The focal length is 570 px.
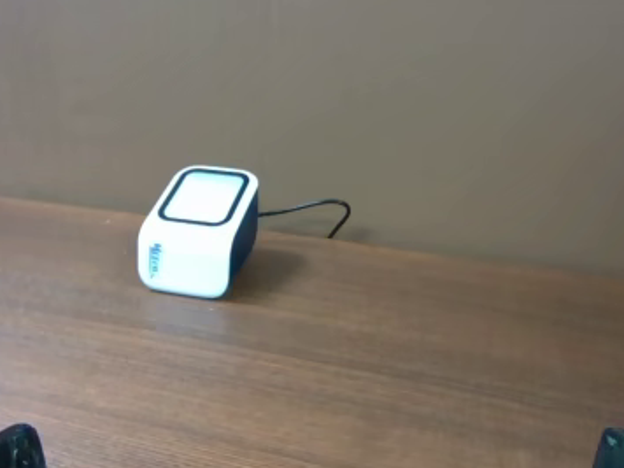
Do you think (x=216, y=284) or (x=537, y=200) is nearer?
(x=216, y=284)

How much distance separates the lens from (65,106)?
693 millimetres

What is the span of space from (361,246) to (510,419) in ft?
0.958

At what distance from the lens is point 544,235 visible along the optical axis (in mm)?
607

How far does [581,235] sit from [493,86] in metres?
0.184

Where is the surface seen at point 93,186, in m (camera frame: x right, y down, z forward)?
(-0.277, -0.060, 0.725)

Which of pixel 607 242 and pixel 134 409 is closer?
pixel 134 409

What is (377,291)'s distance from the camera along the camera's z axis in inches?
21.46

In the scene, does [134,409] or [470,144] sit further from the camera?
[470,144]

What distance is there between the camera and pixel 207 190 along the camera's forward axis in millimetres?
555

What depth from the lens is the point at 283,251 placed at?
0.618 metres

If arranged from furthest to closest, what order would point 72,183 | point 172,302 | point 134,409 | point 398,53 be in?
point 72,183
point 398,53
point 172,302
point 134,409

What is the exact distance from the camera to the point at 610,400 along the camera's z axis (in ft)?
1.328

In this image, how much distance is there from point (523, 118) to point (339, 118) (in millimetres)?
189

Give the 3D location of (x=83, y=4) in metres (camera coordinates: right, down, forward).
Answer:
(-0.255, -0.256, 0.639)

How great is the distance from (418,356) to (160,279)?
0.243 m

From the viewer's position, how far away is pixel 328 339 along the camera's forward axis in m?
0.466

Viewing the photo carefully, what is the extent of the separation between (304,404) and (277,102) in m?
0.353

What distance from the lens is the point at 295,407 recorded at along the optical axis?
0.389 m

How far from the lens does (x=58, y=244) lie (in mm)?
620

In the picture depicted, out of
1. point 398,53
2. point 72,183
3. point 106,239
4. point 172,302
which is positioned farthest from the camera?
point 72,183

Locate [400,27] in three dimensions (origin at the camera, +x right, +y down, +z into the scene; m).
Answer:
(0.088, -0.205, 0.567)

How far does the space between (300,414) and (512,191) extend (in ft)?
1.146
